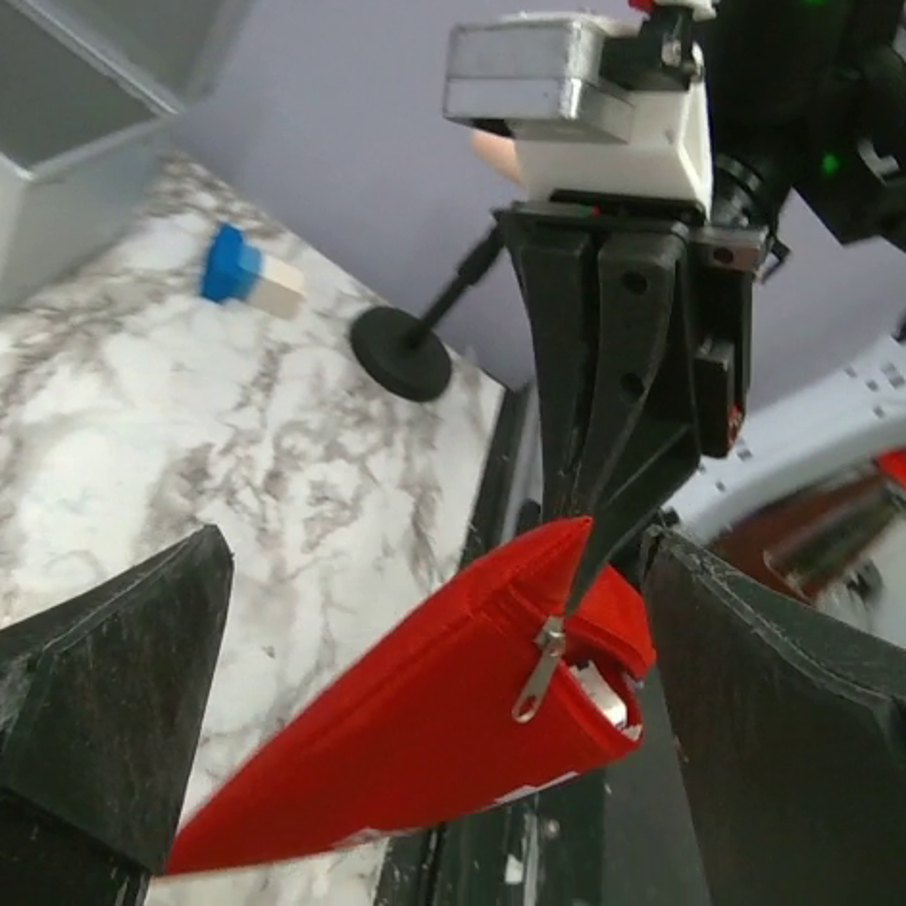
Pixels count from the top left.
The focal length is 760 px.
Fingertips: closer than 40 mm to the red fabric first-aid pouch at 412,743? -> no
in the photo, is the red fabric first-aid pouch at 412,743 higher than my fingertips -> no
